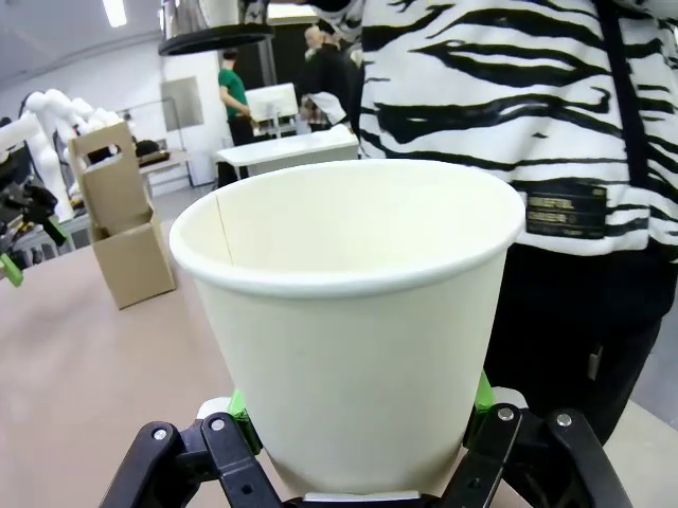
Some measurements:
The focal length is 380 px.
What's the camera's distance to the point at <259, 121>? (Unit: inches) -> 179.1 in
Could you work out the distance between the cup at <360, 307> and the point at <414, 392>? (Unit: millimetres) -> 25 mm
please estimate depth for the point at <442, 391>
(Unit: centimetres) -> 7.5 cm
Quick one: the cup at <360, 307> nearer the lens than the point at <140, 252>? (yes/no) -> yes
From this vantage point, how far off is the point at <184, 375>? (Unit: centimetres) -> 30.5 cm
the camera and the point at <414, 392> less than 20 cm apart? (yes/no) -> yes
